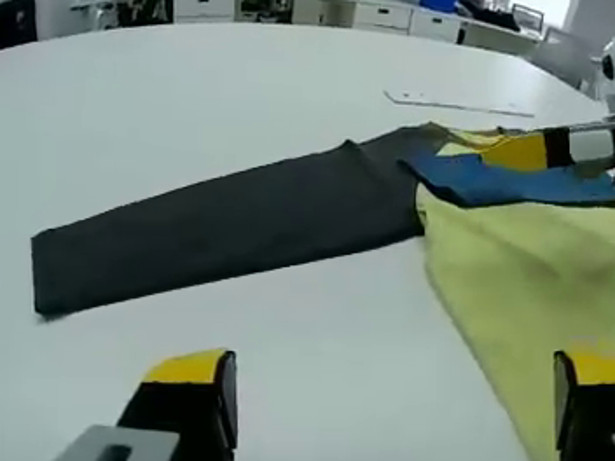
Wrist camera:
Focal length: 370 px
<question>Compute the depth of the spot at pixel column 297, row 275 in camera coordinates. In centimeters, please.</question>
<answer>roughly 24.8 centimeters</answer>
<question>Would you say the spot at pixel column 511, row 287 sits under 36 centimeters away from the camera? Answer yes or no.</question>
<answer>yes</answer>
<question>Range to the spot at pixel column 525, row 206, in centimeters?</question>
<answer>roughly 31.7 centimeters</answer>
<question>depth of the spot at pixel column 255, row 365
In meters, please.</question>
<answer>roughly 0.194 meters</answer>
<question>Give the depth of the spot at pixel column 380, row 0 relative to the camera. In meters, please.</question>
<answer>roughly 2.101 meters</answer>
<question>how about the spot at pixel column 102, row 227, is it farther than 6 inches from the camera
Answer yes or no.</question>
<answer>yes</answer>
